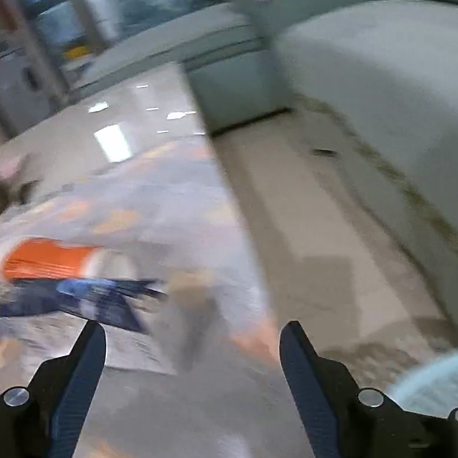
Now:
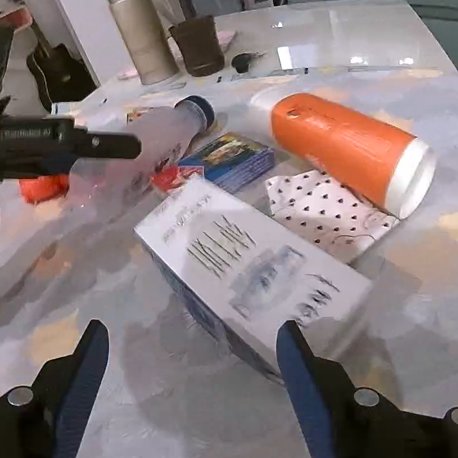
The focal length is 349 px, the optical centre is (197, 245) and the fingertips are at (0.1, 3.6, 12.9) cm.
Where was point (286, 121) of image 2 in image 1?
[6, 274]
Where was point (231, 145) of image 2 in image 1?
[2, 292]
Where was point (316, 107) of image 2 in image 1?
[24, 255]
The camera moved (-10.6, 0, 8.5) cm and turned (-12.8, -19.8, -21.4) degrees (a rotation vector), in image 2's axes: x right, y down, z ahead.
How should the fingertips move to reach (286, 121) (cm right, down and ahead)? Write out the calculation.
Match in image 1: (6, 274)
Lens distortion: too large to triangulate
Estimated depth ≈ 20.7 cm
Right of the camera ≈ 5.7 cm
Down from the camera ≈ -7.8 cm
Offset = (right, down, depth) - fingertips = (5.7, -7.8, 20.7) - (0.1, 3.6, 12.9) = (5.6, -11.4, 7.8) cm
Would closing now pinch that exact spot? no
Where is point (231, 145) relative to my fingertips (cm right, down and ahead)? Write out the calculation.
Match in image 1: (2, 292)
Lens distortion: too large to triangulate
Estimated depth ≈ 29.1 cm
Right of the camera ≈ 3.0 cm
Down from the camera ≈ -8.6 cm
Offset = (right, down, depth) - fingertips = (3.0, -8.6, 29.1) - (0.1, 3.6, 12.9) = (2.9, -12.2, 16.2) cm
Would closing now pinch that exact spot? no
